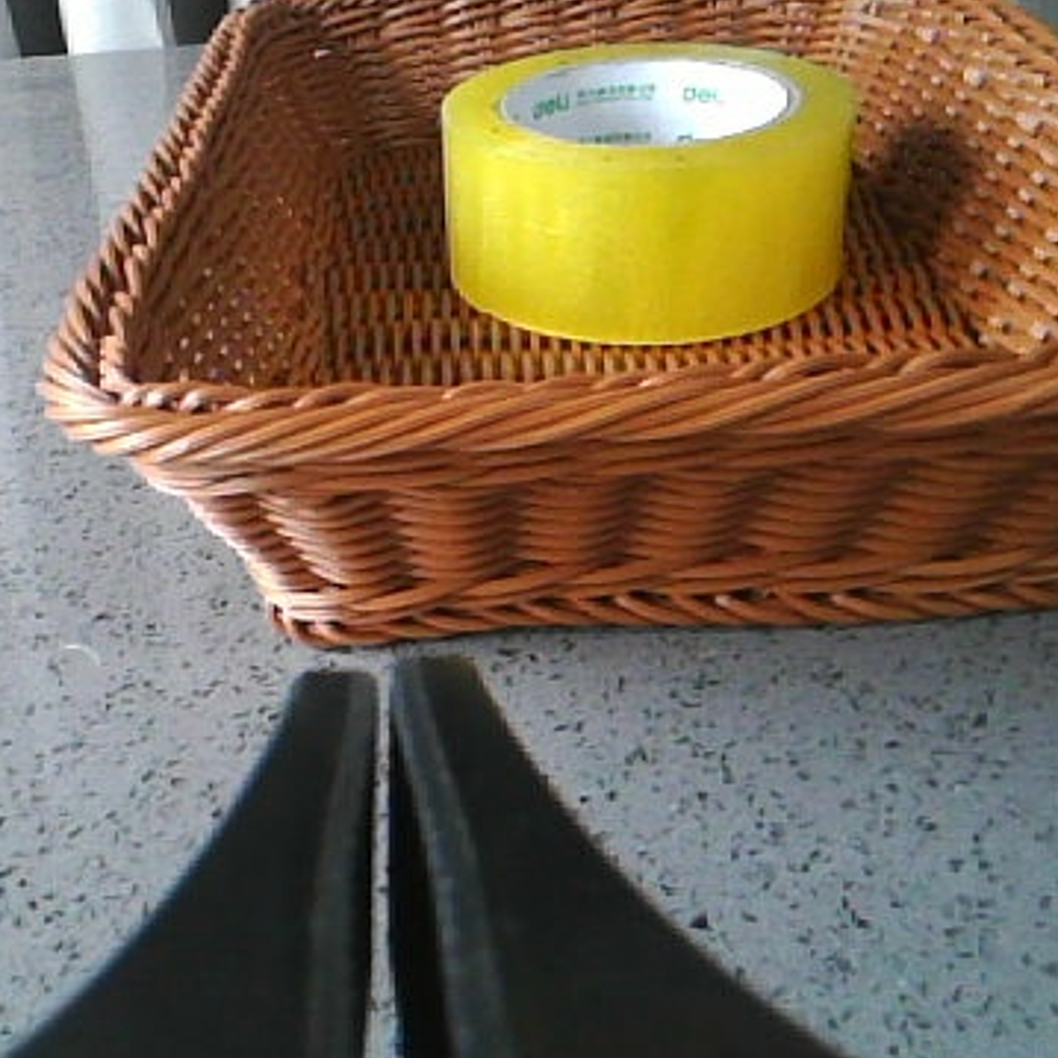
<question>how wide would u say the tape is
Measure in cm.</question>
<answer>10.7 cm</answer>
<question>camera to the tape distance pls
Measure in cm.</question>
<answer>35.6 cm</answer>
